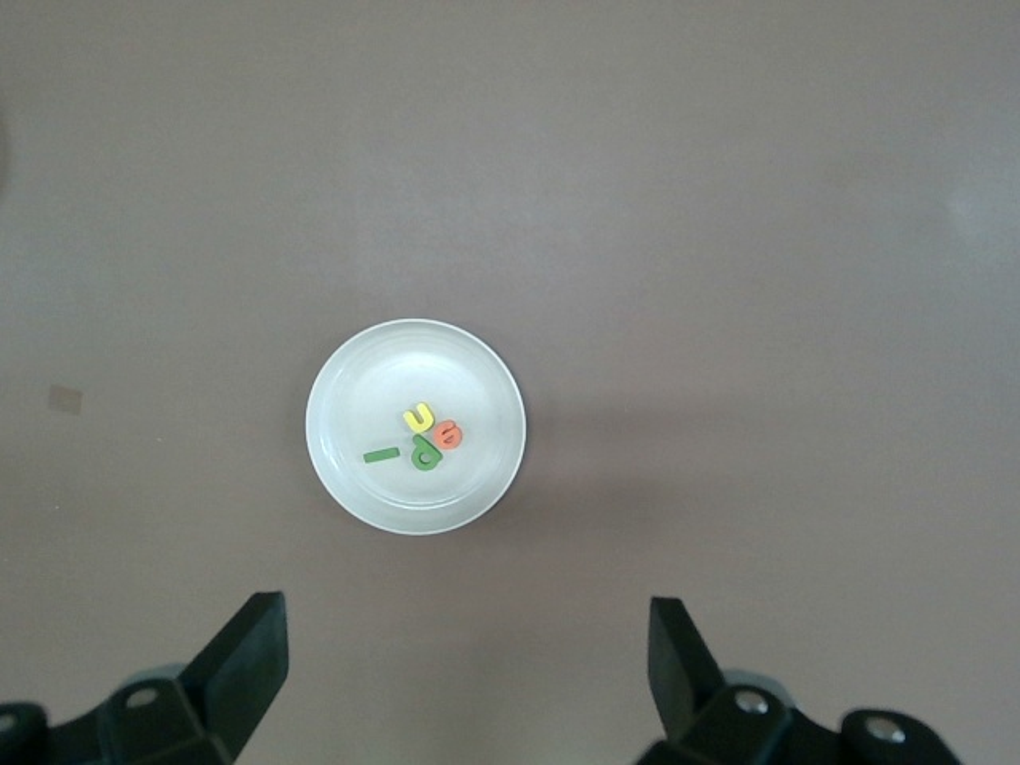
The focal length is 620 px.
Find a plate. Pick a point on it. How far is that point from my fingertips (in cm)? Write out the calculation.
Where the fingertips would meet: at (473, 609), depth: about 16.4 cm
Plate: at (416, 426), depth: about 57.1 cm
Ahead = object depth - fingertip depth = 57.1 - 16.4 = 40.7 cm
Right of the fingertips: about -7.9 cm
Down from the fingertips: about -2.2 cm
Distance = sqrt(ahead^2 + right^2 + down^2) = sqrt(40.7^2 + (-7.9)^2 + (-2.2)^2) = 41.5 cm
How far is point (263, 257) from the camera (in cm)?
56.0
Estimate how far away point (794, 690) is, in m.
0.611
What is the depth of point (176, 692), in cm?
10.8
